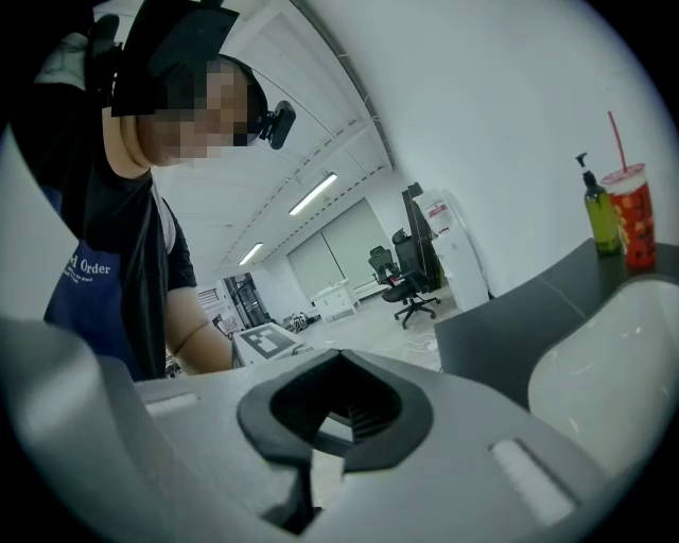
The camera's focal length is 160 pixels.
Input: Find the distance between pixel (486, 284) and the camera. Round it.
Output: roughly 1.2 m
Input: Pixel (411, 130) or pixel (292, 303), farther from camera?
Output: pixel (292, 303)
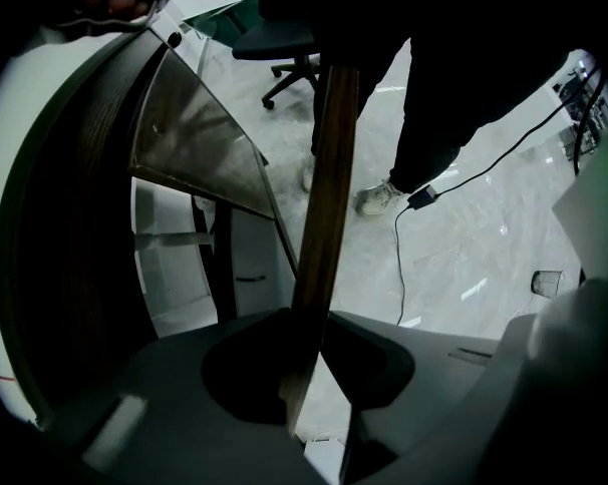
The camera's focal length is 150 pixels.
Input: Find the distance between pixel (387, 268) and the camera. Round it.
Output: roughly 0.6 m
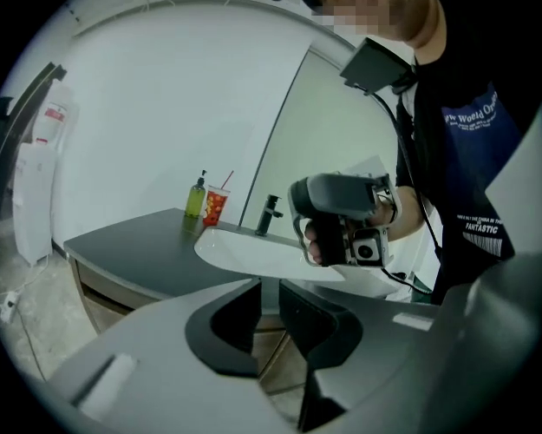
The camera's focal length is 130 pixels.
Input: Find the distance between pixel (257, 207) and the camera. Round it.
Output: roughly 0.8 m
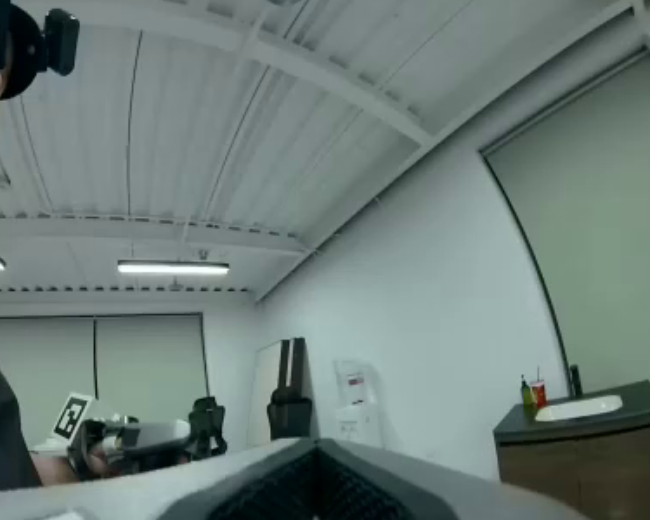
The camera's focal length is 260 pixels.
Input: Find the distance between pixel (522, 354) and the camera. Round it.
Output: roughly 1.3 m
